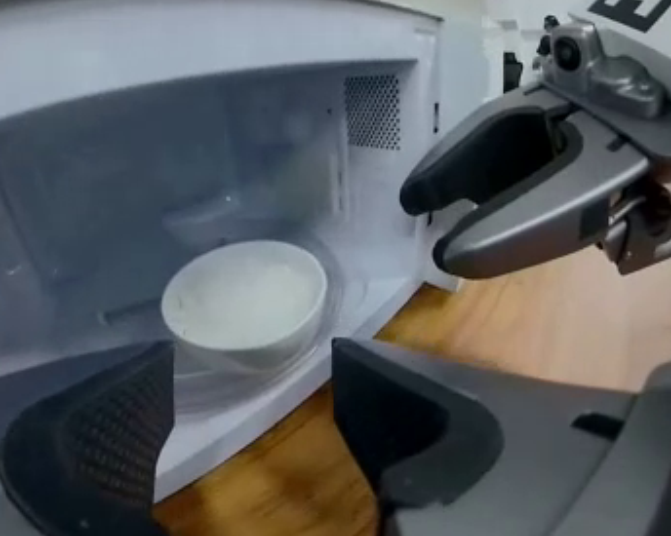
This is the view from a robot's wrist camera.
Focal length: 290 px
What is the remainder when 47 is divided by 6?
The remainder when 47 is divided by 6 is 5.
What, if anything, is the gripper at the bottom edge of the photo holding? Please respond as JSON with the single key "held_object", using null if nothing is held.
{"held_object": null}
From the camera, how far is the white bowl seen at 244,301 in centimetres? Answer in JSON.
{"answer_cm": 14.0}
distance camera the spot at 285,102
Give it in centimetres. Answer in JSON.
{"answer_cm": 25.2}
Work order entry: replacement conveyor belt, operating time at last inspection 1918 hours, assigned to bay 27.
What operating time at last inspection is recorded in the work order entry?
The recorded operating time at last inspection is 1918 hours.
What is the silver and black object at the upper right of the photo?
It is a second robotic gripper with its two jaws open.
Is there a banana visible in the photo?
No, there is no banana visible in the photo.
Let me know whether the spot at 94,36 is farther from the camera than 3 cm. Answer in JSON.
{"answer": true}
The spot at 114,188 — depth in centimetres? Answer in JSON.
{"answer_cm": 26.3}
